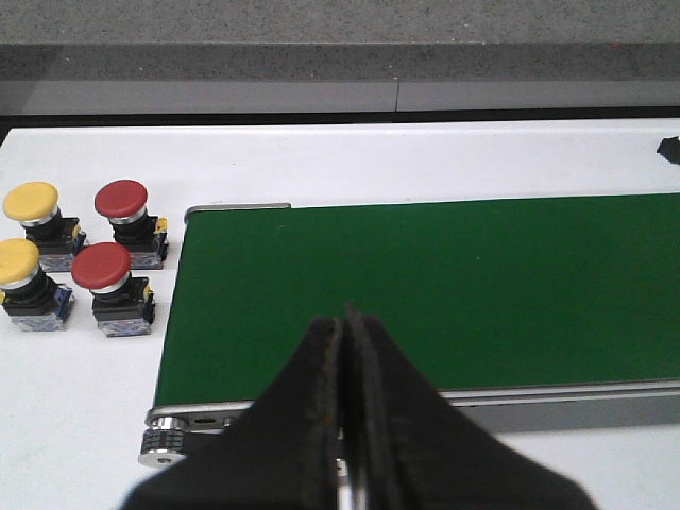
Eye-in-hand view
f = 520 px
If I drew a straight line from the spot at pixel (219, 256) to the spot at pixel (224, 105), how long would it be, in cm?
24.9 centimeters
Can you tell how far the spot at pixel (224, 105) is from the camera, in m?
0.559 meters
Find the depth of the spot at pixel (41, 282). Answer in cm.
37.6 centimeters
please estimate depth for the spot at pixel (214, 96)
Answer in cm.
54.7 centimeters
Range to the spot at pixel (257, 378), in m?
0.307 meters
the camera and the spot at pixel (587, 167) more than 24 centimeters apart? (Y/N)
Y
